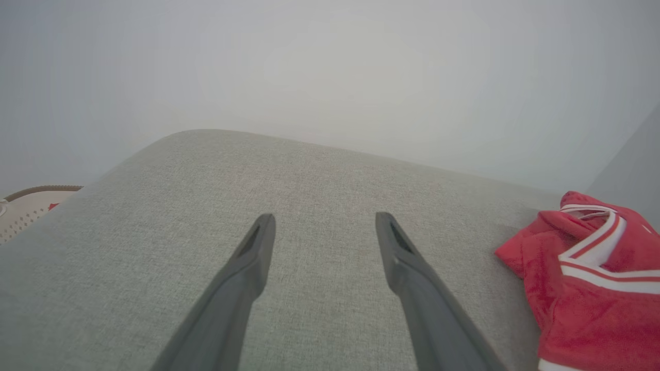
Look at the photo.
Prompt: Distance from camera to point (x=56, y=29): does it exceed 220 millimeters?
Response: yep

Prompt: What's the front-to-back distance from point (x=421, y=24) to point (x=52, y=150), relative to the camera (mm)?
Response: In this image, point (x=52, y=150) is behind point (x=421, y=24) by roughly 161 millimeters.

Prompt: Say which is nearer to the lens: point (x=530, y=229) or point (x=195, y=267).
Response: Weighing point (x=530, y=229) against point (x=195, y=267) for camera distance, the nearer is point (x=195, y=267).

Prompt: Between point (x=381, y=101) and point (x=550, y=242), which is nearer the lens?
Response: In the depth comparison of point (x=550, y=242) and point (x=381, y=101), the closer one is point (x=550, y=242).

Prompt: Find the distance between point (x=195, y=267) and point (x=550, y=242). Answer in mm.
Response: The straight-line distance between point (x=195, y=267) and point (x=550, y=242) is 313 millimeters.

